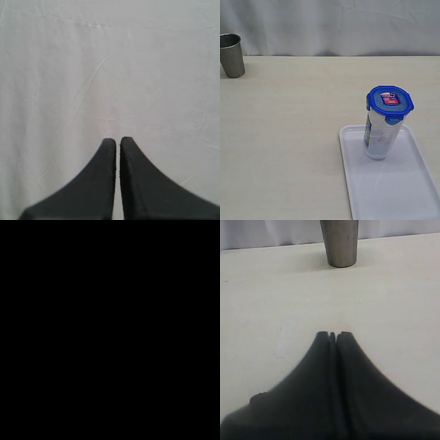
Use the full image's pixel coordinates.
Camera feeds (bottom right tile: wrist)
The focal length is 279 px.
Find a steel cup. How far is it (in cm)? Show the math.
Pixel: (340, 230)
Edges: (322, 231), (358, 231)
Size in the image = 358 − 322 = 36 px
Actual size ≈ 7.1 cm
Depth = focal length × actual size ÷ size in the image = 279 × 7.1 ÷ 36 = 55.0 cm
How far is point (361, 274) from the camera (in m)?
0.547
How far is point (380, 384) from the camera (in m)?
0.076
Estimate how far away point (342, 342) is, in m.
0.106
